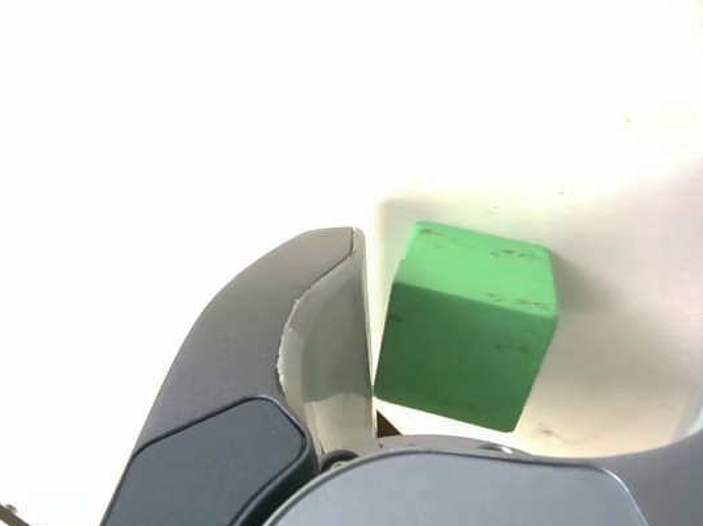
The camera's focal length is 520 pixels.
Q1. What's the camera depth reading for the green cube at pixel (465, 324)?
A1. 12.3 centimeters, roughly.

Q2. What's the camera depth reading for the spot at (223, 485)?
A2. 6.3 centimeters, roughly.

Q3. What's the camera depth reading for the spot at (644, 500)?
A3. 5.2 centimeters, roughly.

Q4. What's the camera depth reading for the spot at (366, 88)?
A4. 14.4 centimeters, roughly.

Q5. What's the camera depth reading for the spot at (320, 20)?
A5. 13.9 centimeters, roughly.

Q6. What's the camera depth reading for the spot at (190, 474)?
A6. 6.5 centimeters, roughly.

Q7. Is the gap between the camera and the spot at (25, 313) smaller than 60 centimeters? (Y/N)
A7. Y

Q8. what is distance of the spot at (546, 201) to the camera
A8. It's roughly 14.5 centimeters from the lens.

